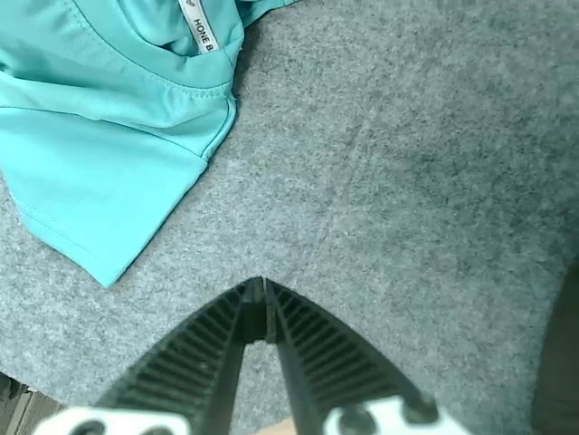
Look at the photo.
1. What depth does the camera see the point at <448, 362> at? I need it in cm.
23.8 centimeters
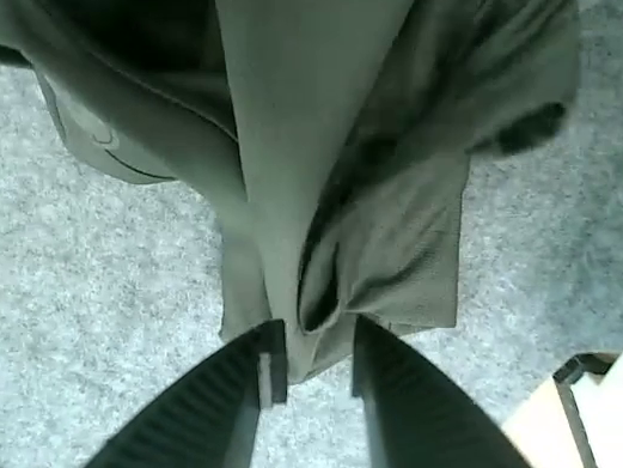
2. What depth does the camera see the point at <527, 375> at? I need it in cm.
20.9 centimeters
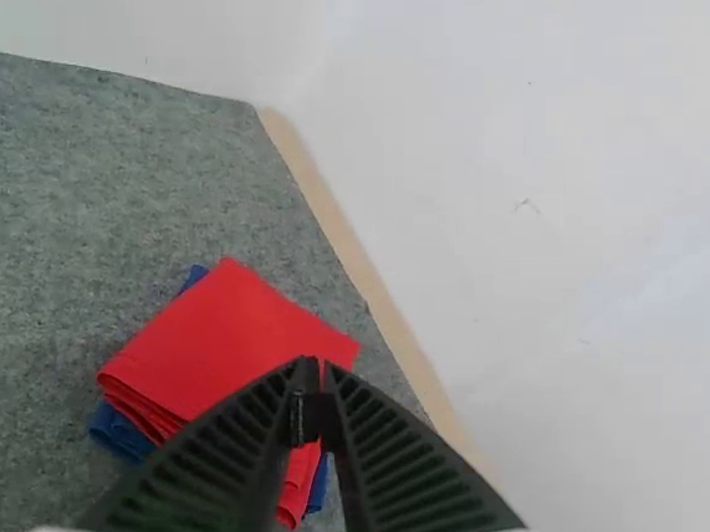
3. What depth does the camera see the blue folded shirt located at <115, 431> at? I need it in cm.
33.8 centimeters
